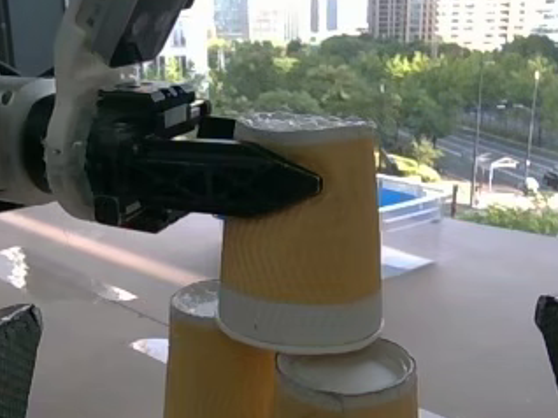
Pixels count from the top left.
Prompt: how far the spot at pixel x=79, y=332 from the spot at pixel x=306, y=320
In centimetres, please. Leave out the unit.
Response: 27.6

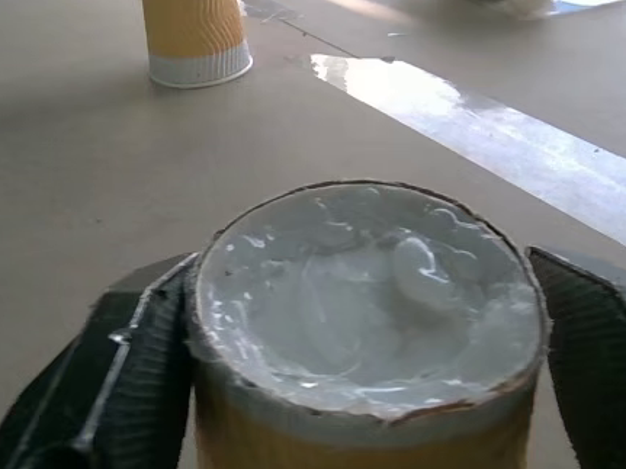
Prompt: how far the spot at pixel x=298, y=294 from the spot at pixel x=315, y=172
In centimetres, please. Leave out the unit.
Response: 18.1

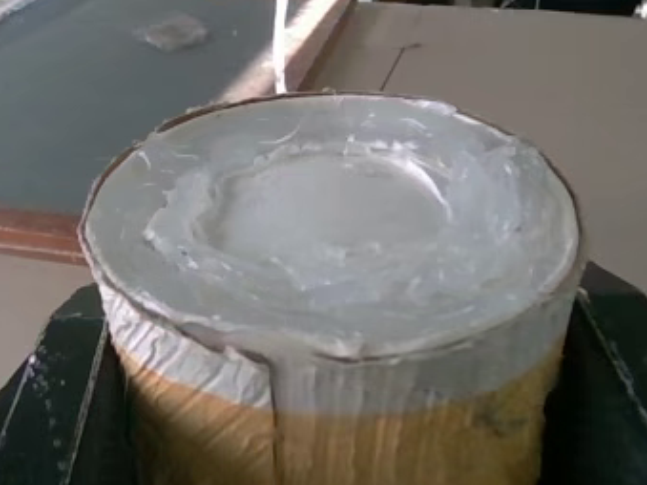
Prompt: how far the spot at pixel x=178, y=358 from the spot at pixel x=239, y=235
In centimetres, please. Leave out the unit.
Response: 1.6

